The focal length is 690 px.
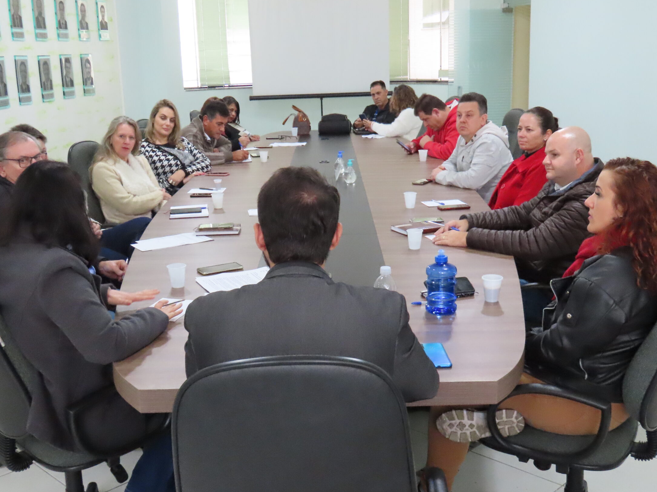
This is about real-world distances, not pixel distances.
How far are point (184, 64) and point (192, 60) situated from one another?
0.51ft

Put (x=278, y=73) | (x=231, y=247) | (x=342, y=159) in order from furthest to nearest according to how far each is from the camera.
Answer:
(x=278, y=73) > (x=342, y=159) > (x=231, y=247)

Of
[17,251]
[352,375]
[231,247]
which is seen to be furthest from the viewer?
[231,247]

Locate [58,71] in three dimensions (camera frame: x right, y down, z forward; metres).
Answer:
(-2.36, -1.53, 6.08)

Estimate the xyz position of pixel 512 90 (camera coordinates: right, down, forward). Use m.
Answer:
(2.29, -1.94, 8.62)

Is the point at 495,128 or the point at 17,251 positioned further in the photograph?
the point at 495,128

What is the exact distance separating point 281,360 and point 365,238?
1933mm

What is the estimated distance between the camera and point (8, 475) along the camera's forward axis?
8.08ft

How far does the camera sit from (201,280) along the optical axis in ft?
7.61

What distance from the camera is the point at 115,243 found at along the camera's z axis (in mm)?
3668

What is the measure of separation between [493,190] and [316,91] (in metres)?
5.98

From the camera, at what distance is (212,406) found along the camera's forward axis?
999mm

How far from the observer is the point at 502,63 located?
847cm

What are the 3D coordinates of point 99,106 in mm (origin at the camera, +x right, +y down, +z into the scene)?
(-2315, -1414, 7015)

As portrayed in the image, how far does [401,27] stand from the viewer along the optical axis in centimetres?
963

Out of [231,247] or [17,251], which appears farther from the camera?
[231,247]

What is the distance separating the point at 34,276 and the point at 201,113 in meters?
3.95

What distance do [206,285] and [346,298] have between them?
1164mm

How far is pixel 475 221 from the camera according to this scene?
2943 millimetres

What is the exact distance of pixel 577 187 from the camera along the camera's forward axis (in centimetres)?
248

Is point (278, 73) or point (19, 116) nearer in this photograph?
point (19, 116)

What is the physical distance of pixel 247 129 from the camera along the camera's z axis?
960 centimetres

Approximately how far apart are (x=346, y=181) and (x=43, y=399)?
9.08 ft
